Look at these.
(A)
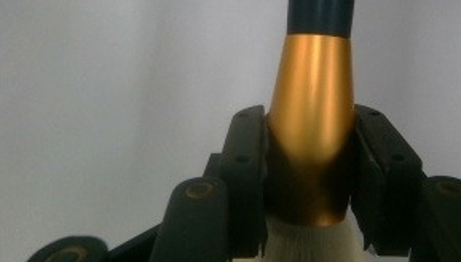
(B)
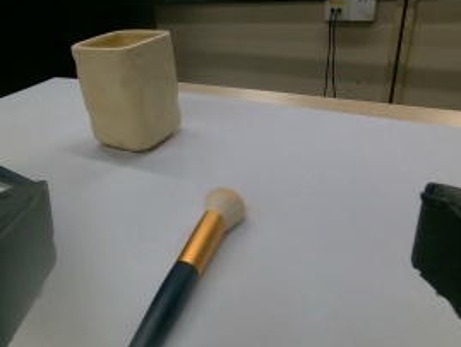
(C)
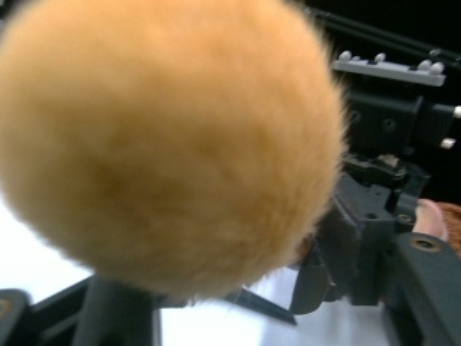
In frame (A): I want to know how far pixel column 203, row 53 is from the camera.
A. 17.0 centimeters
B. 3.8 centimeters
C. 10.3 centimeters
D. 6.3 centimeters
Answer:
A
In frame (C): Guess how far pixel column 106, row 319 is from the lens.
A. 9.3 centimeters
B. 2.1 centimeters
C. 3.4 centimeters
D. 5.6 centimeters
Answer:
D
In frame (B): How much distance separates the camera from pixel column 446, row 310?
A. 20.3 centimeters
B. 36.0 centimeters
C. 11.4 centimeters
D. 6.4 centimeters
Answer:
A
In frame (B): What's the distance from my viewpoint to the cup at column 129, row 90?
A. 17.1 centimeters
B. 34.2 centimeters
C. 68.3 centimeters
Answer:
B
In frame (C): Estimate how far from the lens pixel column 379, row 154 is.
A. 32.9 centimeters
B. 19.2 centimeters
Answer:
B
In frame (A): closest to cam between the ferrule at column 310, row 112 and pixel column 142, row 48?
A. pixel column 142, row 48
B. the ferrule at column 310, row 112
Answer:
B
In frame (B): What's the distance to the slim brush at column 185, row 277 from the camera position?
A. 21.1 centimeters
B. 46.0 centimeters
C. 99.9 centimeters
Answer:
A
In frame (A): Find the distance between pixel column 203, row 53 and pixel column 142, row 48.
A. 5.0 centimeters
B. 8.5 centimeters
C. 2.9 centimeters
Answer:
C
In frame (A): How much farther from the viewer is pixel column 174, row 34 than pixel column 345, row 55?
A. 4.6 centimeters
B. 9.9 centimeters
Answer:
B
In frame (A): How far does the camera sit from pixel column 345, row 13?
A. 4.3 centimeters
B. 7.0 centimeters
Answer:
B
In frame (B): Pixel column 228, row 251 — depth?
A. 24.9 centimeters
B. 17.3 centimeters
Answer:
A
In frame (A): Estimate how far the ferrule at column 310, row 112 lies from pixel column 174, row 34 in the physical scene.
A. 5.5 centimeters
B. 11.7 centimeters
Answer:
B
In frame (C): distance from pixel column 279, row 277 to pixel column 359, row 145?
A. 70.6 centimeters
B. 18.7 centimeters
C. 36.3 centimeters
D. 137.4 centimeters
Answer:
B
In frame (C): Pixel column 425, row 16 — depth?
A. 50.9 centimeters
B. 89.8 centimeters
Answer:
B
